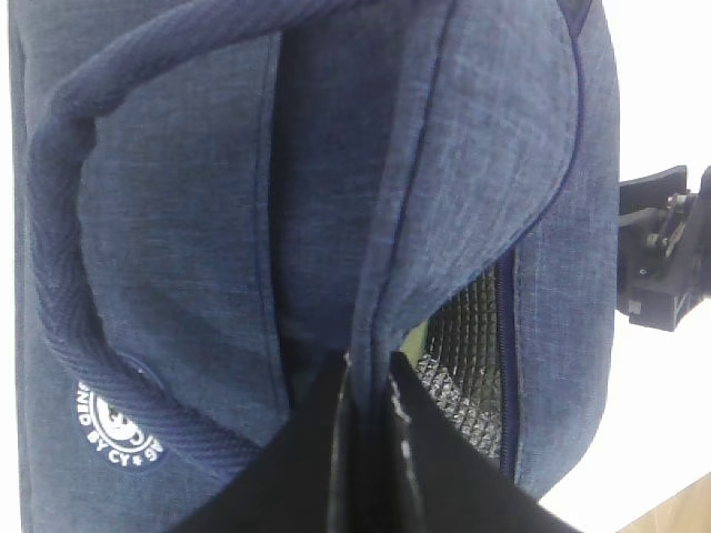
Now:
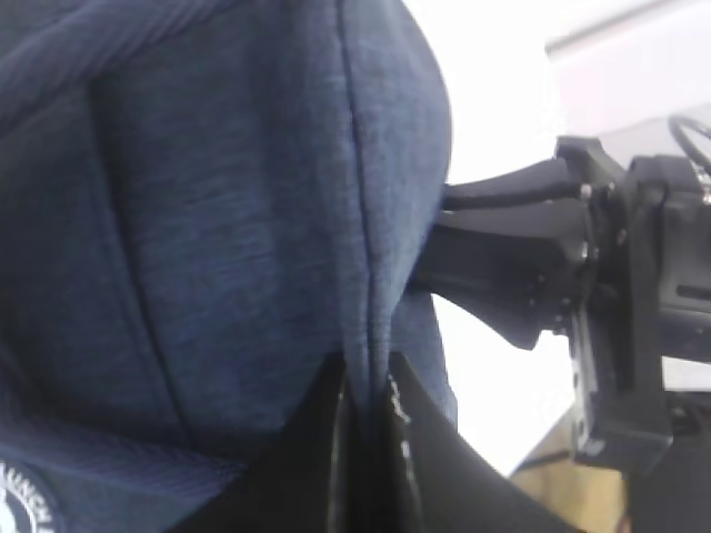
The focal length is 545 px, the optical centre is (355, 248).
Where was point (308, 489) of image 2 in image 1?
on the gripper
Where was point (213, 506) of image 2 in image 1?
on the gripper
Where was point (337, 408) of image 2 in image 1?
on the gripper
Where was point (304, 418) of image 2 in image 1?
on the gripper
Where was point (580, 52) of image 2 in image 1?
out of view
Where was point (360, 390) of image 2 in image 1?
on the gripper
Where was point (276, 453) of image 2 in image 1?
on the gripper
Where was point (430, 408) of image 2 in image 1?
on the gripper
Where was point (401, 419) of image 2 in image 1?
on the gripper
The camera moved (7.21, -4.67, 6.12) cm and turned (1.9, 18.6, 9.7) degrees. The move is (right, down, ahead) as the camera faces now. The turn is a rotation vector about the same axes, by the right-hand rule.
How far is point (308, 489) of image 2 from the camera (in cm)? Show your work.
Match in image 1: it moves with the camera, so can't triangulate
Estimated depth ~ 6.9 cm
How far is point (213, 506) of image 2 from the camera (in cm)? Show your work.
Match in image 1: it moves with the camera, so can't triangulate
Estimated depth ~ 6.5 cm
